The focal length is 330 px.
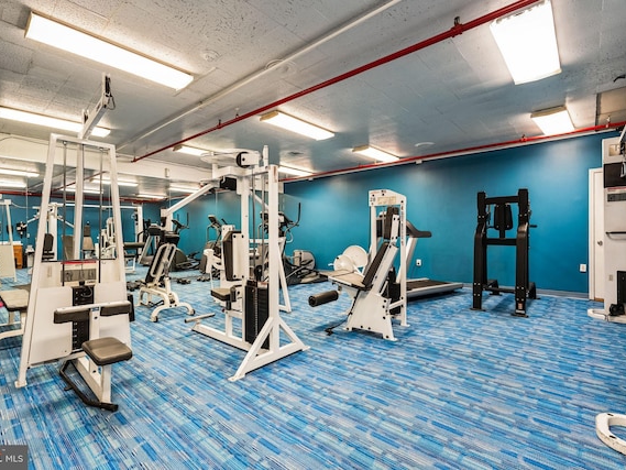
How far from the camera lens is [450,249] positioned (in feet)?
23.9

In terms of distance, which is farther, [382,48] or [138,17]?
[382,48]

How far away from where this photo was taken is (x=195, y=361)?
3110mm

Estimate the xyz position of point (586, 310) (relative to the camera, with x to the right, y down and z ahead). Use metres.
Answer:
(4.10, 1.14, 5.01)

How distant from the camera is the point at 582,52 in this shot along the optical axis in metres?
3.22

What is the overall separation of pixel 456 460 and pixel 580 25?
3473 mm

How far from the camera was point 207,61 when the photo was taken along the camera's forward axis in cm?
330

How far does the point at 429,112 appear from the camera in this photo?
190 inches

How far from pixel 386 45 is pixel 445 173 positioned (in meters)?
4.80

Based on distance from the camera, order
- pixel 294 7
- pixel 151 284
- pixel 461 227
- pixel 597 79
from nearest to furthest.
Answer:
pixel 294 7 → pixel 597 79 → pixel 151 284 → pixel 461 227

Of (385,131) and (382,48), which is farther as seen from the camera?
(385,131)

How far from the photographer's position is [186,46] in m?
3.03

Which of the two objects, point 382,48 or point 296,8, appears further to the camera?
point 382,48

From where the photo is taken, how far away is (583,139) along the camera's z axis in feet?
19.0

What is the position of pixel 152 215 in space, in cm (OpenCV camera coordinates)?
(-624, -76, 1248)

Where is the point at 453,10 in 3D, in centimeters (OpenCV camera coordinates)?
(112, -180, 265)

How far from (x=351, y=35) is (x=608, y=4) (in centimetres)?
195

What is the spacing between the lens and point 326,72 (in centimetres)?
359

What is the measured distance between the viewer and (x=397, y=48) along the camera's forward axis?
3.19 metres

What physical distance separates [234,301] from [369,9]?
2.97m

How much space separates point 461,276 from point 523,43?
5.13 meters

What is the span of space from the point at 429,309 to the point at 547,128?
11.7ft

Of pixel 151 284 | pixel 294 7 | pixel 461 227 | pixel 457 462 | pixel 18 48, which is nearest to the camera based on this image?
pixel 457 462
